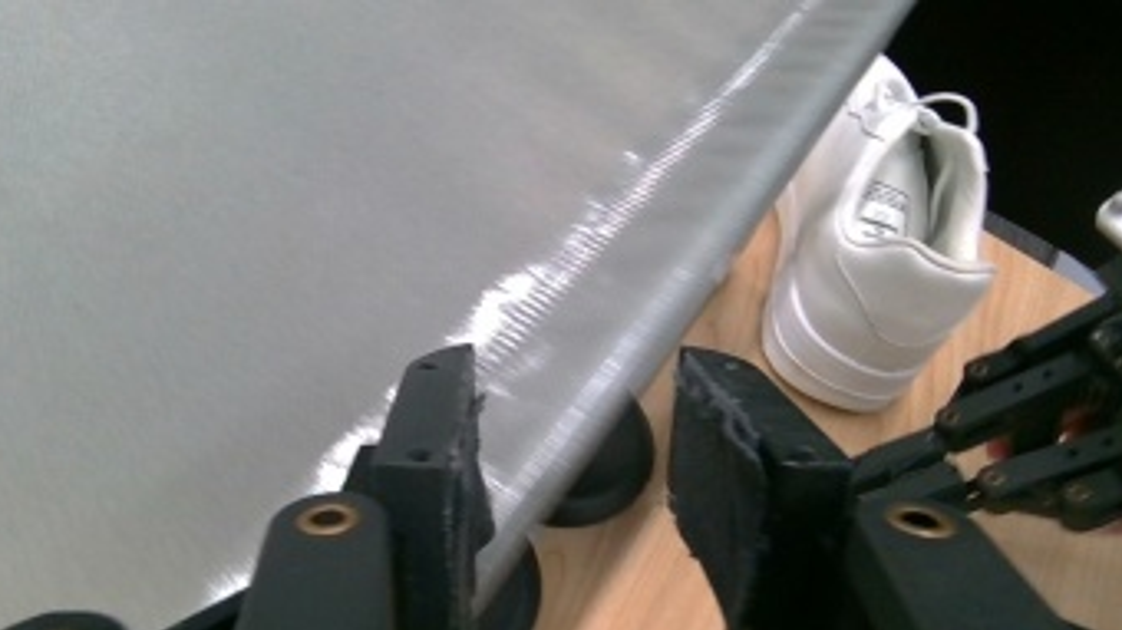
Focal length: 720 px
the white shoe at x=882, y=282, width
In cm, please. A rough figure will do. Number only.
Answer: 9
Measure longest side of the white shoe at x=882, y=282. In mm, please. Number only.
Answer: 158
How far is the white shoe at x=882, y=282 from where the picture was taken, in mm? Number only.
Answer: 326
